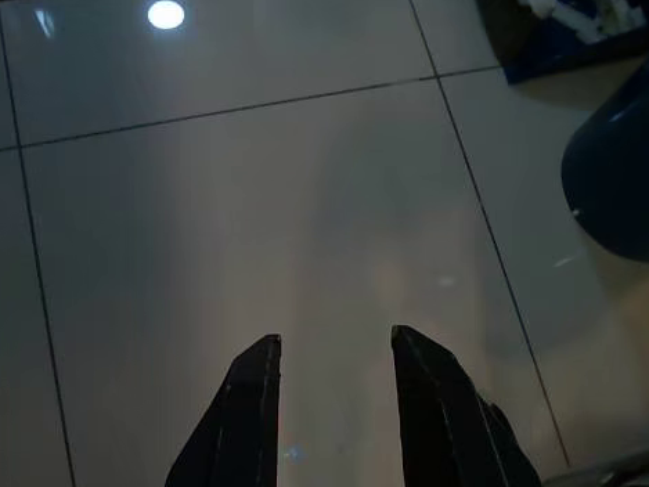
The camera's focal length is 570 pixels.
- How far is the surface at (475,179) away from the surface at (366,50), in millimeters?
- 247 mm.
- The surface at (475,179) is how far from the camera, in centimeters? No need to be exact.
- 81 cm.
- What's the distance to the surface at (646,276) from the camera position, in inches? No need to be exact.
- 33 in.
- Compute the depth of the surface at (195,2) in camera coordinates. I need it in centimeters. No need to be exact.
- 83 cm.
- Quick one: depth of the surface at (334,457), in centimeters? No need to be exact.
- 65 cm.
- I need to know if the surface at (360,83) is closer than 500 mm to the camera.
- No.
